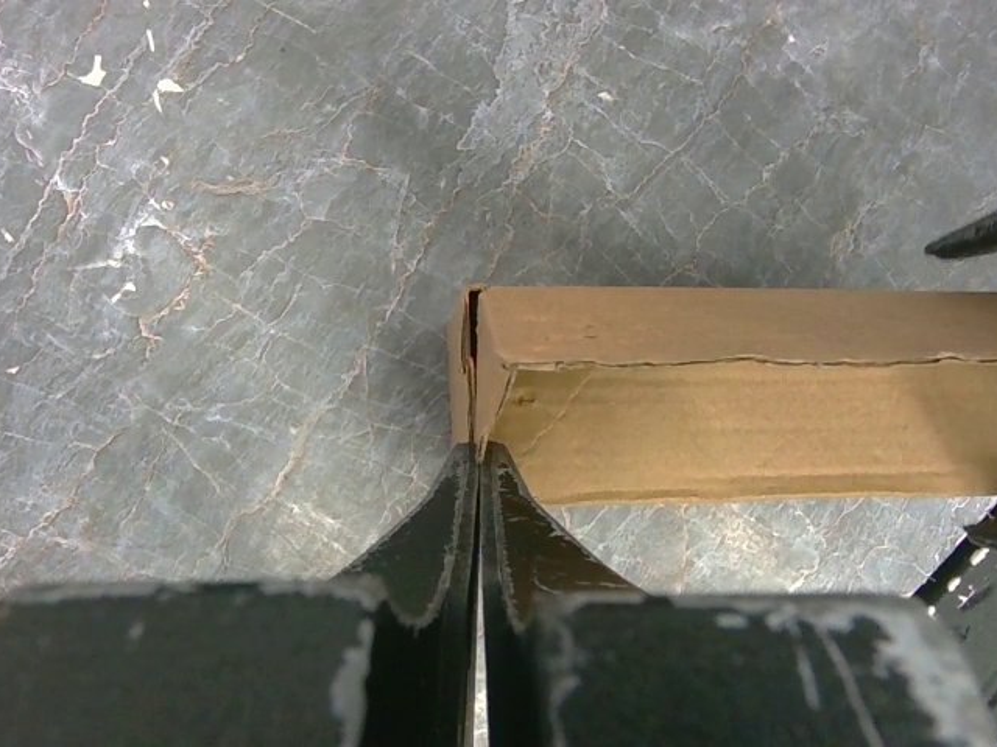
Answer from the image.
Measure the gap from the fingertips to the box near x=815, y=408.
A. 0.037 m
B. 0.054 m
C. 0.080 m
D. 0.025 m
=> C
